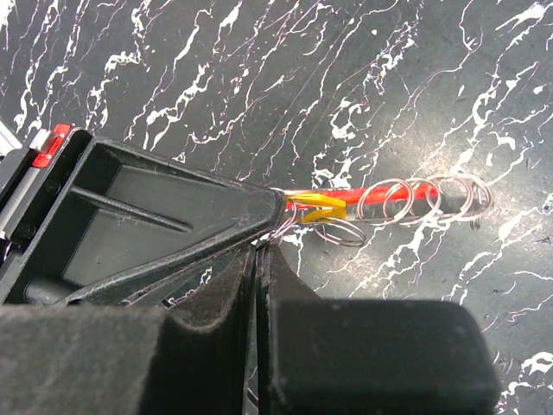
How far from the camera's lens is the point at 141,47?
45.0cm

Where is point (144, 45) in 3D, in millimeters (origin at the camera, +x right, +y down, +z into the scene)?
(-176, -219, 447)

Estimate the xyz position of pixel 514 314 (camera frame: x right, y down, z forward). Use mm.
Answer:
(219, 95, 310)

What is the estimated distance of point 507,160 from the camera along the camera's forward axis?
0.303 metres

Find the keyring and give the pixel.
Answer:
[380,196]

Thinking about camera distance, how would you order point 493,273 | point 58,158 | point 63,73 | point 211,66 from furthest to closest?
point 63,73
point 211,66
point 493,273
point 58,158

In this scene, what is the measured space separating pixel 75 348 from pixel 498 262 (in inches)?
14.18

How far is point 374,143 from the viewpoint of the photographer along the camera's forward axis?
0.346 meters

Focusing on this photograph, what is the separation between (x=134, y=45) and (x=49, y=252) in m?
0.420

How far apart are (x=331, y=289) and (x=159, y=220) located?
28.0 cm

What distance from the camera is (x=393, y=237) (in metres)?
0.346

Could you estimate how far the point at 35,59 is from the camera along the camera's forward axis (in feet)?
1.746

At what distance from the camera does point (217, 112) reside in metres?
0.413

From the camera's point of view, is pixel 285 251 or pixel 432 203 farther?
pixel 285 251

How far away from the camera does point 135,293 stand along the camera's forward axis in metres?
0.129

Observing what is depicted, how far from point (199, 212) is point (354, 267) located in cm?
26.6

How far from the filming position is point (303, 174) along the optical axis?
0.377 metres

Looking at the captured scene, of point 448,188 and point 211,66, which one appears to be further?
point 211,66
